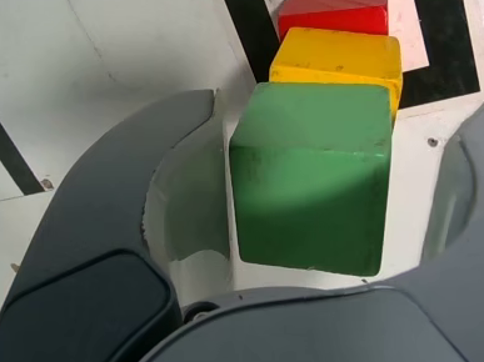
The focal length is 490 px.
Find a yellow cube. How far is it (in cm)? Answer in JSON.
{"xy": [314, 54], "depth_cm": 16.2}
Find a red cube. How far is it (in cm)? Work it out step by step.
Position in the image: (355, 6)
Endpoints: (279, 13), (387, 8)
Size in pixels = √((387 − 279)² + (13 − 8)²) = 108 px
Physical size ≈ 4.0 cm
Distance = focal length × physical size / size in pixels = 490 × 4.0 / 108 = 18.1 cm
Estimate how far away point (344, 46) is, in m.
0.166
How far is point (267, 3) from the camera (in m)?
0.224
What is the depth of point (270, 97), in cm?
13.8
